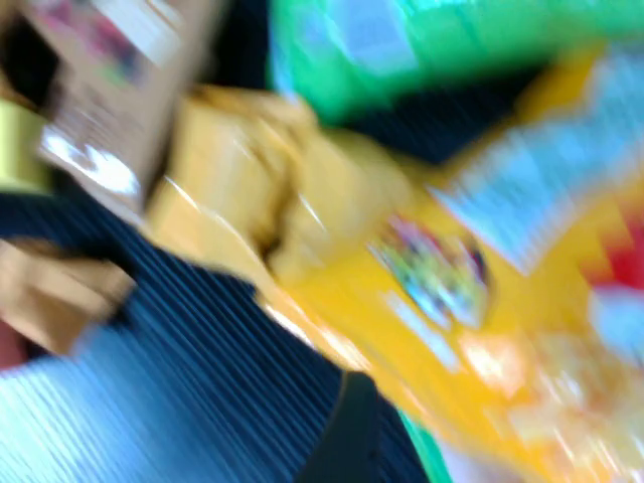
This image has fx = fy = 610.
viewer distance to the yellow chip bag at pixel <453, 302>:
19.9 cm
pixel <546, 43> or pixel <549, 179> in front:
Pixel <549, 179>
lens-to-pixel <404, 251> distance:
21.5 cm
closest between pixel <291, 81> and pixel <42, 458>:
Pixel <291, 81>
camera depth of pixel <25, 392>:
31.6 cm
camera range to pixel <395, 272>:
21.6 cm
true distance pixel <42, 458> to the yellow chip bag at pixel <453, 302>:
23.4 cm
